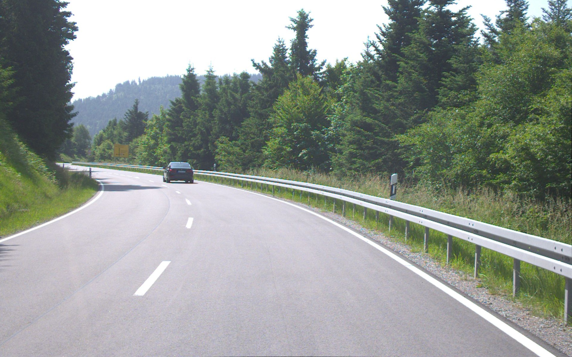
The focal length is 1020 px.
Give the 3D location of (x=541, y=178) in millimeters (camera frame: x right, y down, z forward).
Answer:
(7826, 111, 31010)

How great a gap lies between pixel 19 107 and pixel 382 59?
21.1 metres

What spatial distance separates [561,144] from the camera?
1171 inches

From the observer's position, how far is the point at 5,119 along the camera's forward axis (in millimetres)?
50747

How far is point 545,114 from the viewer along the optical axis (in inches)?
1341

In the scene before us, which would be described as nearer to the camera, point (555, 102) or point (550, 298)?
point (550, 298)

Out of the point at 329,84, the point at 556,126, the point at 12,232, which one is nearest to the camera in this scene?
the point at 12,232

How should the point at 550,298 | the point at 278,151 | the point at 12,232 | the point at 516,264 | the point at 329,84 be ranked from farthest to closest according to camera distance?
the point at 329,84 → the point at 278,151 → the point at 12,232 → the point at 516,264 → the point at 550,298

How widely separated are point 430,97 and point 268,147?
31238 millimetres

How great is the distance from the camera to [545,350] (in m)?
8.38

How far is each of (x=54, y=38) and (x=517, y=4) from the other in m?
27.5

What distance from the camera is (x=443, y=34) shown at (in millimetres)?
50422

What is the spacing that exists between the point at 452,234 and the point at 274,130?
58.9m

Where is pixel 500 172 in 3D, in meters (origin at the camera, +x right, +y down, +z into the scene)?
(7.26, -0.10, 34.18)

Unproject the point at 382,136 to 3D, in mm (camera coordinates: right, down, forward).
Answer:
(5034, -1936, 52071)

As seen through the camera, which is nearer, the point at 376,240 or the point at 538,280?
the point at 538,280

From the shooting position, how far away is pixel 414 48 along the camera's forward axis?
4990cm

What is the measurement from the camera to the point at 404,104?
168 feet

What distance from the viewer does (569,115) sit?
93.2 ft

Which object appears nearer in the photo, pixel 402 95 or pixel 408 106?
pixel 408 106

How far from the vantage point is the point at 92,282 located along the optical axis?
12916 mm

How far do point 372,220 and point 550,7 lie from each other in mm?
22620

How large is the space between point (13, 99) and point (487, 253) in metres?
46.9
